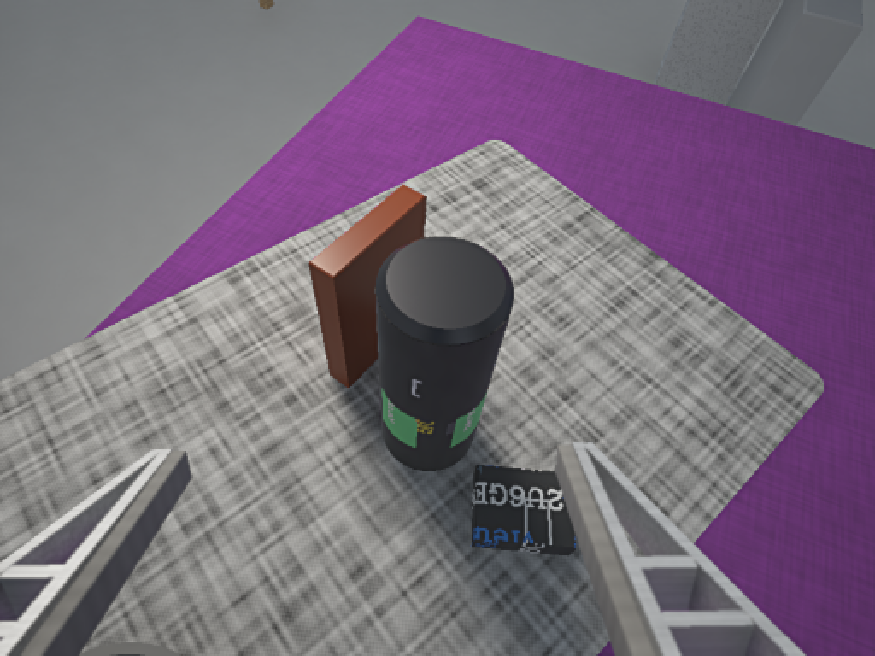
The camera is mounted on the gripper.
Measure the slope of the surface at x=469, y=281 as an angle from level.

approximately 0°

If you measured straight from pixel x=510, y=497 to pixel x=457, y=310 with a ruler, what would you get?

approximately 12.8 centimeters

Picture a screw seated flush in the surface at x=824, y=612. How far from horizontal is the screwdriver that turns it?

approximately 90°

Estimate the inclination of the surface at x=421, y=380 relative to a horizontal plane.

approximately 90°

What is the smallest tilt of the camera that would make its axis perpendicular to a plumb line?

approximately 55°

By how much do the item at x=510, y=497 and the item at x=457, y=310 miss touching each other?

approximately 0.9 centimeters

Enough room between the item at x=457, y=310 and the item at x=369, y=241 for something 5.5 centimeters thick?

nope

